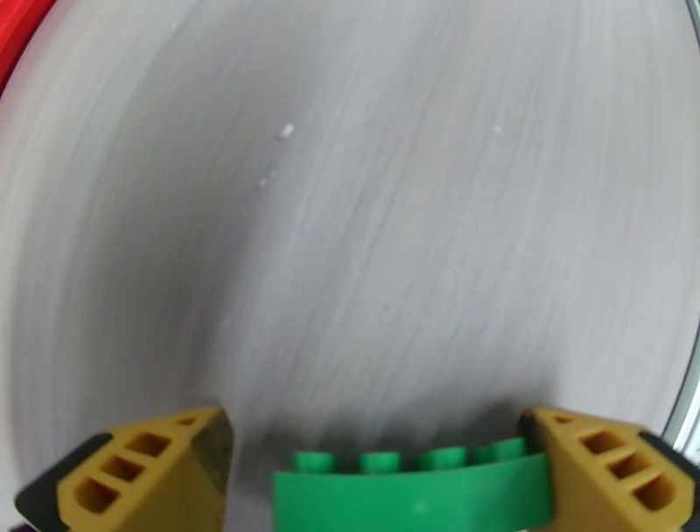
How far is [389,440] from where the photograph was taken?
3.68 inches

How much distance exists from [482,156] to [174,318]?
10.1 cm

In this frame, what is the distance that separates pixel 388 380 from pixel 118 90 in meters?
0.135

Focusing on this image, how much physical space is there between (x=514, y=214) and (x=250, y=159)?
0.250 ft

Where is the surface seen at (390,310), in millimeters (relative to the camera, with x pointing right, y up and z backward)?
(6, -14, -95)

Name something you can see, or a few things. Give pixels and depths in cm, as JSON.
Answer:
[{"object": "long green brick", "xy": [410, 495], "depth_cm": 6.2}]

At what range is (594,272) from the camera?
0.096 m

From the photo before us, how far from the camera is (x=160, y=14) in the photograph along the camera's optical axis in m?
0.101

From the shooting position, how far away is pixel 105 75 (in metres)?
0.099

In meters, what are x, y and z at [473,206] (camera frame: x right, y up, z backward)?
(0.030, 0.014, -0.097)

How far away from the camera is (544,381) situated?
0.310ft

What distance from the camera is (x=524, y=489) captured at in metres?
0.062

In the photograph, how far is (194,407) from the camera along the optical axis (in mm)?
94

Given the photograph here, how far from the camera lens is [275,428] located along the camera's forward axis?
0.307 feet

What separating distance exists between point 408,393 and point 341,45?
0.105m
